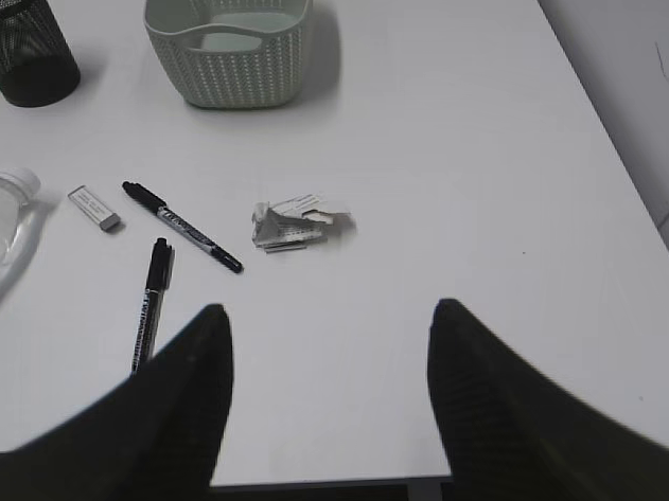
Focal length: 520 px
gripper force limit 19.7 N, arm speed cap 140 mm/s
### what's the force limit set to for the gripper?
The gripper force limit is 19.7 N.

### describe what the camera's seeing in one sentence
A white table with two black markers, a small whitish block, a crumpled silvery wrapper-like item, part of a clear bottle, a grey-green basket and a black mesh container, with dark gripper fingers in the foreground.

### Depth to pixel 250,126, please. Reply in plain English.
The distance from the camera to pixel 250,126 comes out to 19.4 inches.

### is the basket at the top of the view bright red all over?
No, the basket is a pale grey-green, not red.

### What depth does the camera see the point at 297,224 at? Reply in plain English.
Seen from the camera, the point at 297,224 lies at a depth of 16.3 inches.

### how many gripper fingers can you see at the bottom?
Two fingers

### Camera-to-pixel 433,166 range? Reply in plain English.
The camera sees pixel 433,166 at a depth of 18.0 inches.

